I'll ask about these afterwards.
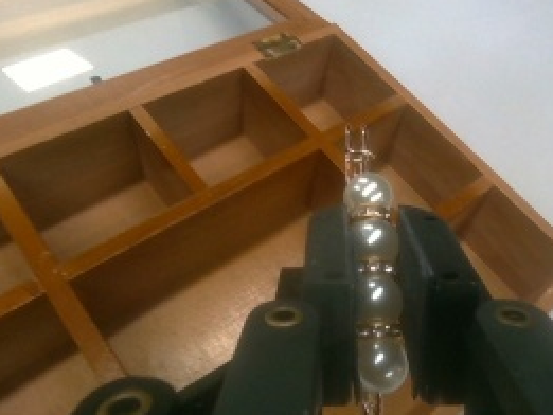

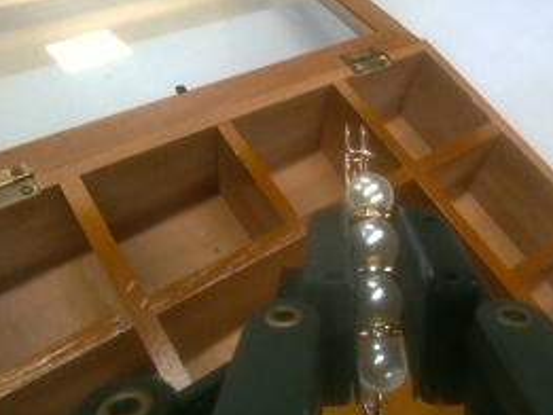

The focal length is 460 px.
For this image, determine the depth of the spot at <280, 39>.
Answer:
307 millimetres
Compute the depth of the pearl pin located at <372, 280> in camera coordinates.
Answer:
89 millimetres
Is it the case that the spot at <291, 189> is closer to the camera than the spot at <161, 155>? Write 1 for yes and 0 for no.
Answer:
0
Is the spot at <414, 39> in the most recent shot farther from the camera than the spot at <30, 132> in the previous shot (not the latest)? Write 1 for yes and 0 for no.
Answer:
1
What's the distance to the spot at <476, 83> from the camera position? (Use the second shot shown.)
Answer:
312 millimetres
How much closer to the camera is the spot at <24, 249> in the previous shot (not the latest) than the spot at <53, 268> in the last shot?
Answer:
34 millimetres
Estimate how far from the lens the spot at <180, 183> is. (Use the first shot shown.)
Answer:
207 millimetres
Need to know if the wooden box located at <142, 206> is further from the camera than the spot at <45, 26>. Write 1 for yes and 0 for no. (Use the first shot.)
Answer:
0
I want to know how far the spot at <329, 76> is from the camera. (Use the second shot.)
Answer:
225 millimetres
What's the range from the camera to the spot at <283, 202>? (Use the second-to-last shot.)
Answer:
234 millimetres
